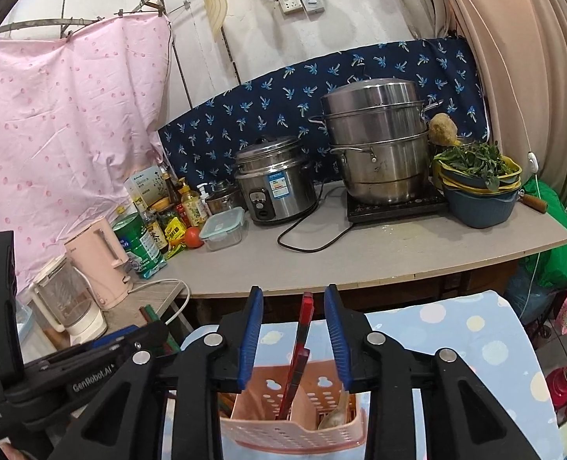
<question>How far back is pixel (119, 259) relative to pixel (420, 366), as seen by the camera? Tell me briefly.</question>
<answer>Looks like 531 mm.</answer>
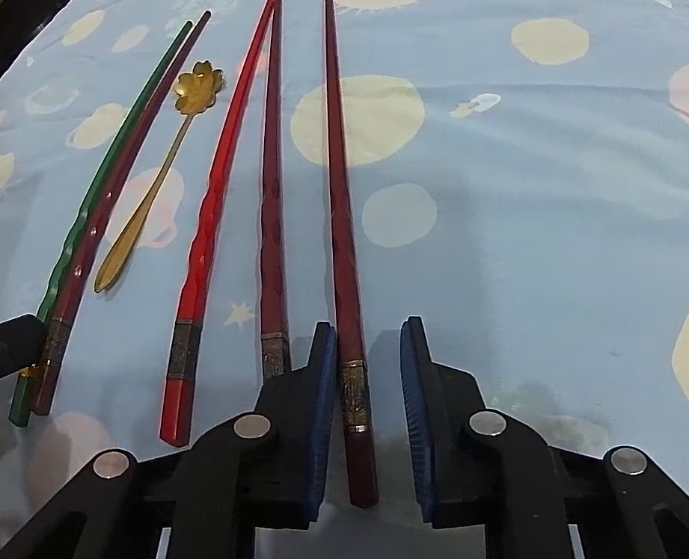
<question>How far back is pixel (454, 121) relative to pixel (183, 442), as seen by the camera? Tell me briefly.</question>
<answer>Looks like 30 mm.</answer>
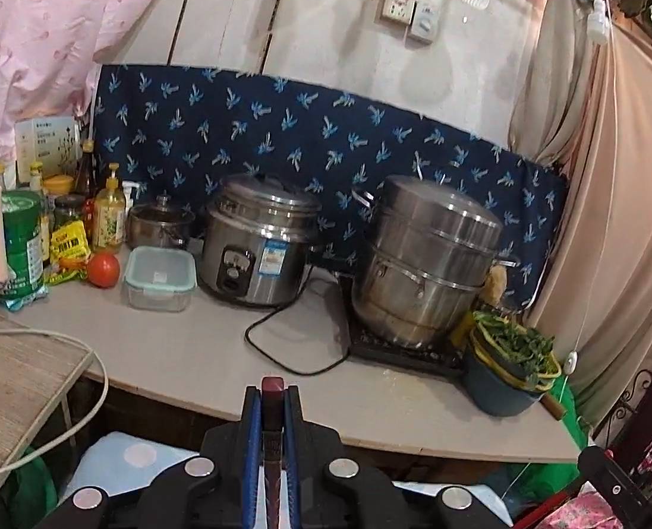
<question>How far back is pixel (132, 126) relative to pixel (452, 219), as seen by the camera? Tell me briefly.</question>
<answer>Looks like 258 mm.</answer>
